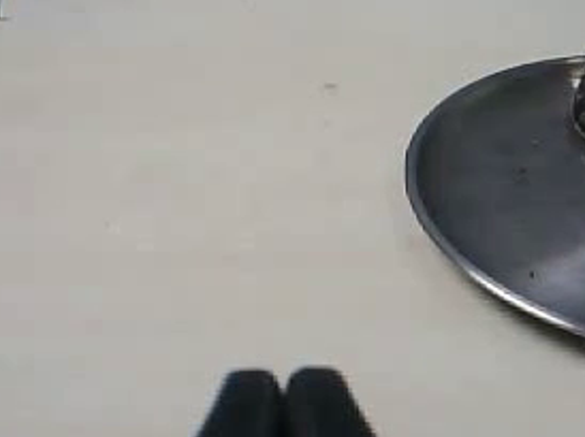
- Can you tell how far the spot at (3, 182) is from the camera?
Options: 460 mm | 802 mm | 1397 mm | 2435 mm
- 460 mm
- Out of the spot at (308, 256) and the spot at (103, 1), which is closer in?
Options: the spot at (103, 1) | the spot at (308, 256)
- the spot at (308, 256)
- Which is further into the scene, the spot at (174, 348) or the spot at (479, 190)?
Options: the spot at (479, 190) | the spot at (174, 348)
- the spot at (479, 190)
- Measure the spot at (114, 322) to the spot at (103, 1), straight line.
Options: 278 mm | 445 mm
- 278 mm
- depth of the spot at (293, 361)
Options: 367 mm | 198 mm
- 367 mm
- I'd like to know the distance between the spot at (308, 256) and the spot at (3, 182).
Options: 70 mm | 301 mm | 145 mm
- 145 mm
